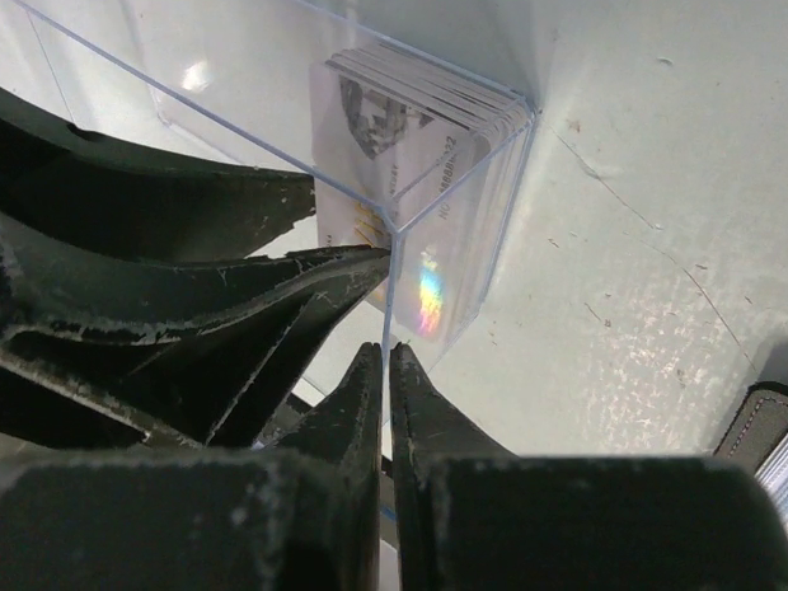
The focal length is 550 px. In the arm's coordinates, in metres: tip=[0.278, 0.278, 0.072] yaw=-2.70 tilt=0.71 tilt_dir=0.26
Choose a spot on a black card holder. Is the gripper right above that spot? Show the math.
Black card holder: at (775, 407)
Where the gripper would land: (483, 264)
Gap right in the image ≈ 0.087 m
Gap up in the image ≈ -0.001 m
Image right, in the arm's axes = (cos(yaw), sin(yaw)) = (cos(-2.70), sin(-2.70)) = (-0.904, -0.427)
Image up, in the arm's axes = (-sin(yaw), cos(yaw)) = (0.427, -0.904)
Move = gap right × image right + gap up × image up = 0.087 × (-0.904, -0.427) + (-0.001) × (0.427, -0.904) = (-0.079, -0.036) m
Target = tip + move = (0.278, 0.278) + (-0.079, -0.036) = (0.199, 0.242) m
Length of the move = √((-0.079)² + (-0.036)²) = 0.087 m
Lined up (within 0.02 m)? 0.087 ≥ 0.02, so no
